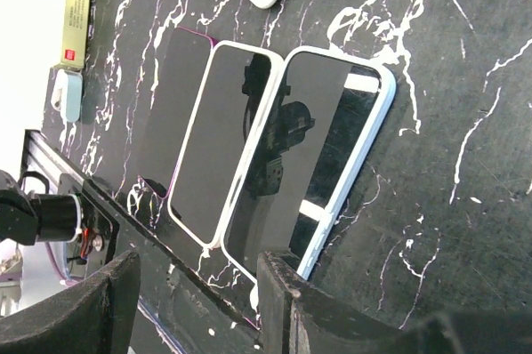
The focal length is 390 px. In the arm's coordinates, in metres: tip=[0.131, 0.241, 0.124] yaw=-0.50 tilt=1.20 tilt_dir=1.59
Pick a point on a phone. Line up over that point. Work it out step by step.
Phone: pixel (334, 90)
Spot straight below the gripper: (354, 252)
Gap right in the image ≈ -0.001 m
Gap up in the image ≈ 0.092 m
Image right, in the arm's axes = (cos(yaw), sin(yaw)) = (cos(-0.50), sin(-0.50)) = (0.878, -0.479)
Image up, in the arm's axes = (-sin(yaw), cos(yaw)) = (0.479, 0.878)
Move = gap right * image right + gap up * image up = -0.001 * (0.878, -0.479) + 0.092 * (0.479, 0.878) = (0.043, 0.081) m
New position = tip + move = (0.131, 0.241) + (0.043, 0.081) = (0.174, 0.322) m
Distance to move = sqrt(0.043^2 + 0.081^2) = 0.092 m
Lined up before the move (within 0.02 m)? 0.092 >= 0.02, so no
